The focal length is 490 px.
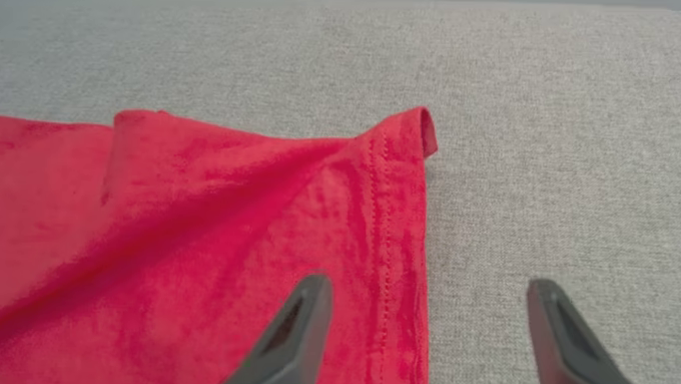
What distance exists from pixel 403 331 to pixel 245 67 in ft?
0.600

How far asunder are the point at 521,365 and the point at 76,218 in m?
0.170

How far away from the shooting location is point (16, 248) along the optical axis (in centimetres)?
19.4

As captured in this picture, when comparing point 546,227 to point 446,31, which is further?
point 446,31

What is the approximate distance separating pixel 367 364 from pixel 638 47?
0.808ft

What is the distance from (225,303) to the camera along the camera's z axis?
0.163 meters

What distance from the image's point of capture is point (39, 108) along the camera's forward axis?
269mm

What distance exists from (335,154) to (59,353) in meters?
0.111

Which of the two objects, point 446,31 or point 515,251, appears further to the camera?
point 446,31

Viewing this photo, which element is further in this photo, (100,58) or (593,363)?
(100,58)

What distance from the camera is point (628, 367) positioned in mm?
141

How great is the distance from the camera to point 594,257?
170 millimetres

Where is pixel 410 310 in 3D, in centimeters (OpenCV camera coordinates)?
(2.2, 3.8, 15.3)

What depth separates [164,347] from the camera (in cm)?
15.8

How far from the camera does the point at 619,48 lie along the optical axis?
269 millimetres

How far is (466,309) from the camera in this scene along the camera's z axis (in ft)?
0.532

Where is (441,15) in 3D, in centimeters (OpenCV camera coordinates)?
(6.5, -11.2, 31.8)

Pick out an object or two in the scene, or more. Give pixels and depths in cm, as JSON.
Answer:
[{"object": "red cloth", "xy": [20, 287], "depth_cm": 17.6}]
